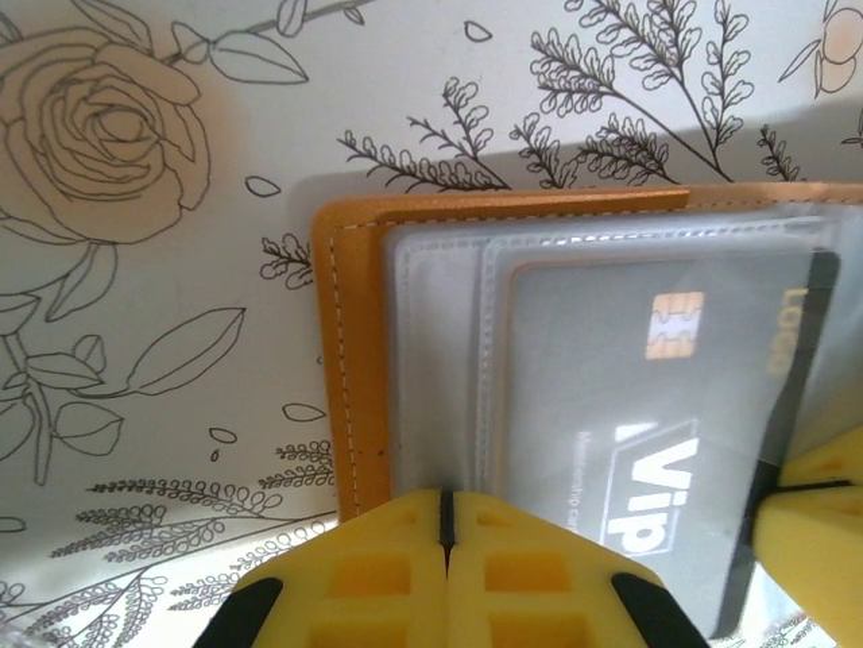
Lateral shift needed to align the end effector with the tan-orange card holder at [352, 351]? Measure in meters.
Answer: 0.015 m to the left
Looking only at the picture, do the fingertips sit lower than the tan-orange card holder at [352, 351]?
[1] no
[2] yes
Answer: 2
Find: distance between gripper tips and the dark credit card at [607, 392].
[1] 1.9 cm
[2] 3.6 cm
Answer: 2
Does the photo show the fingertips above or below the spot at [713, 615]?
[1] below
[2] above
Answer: 2
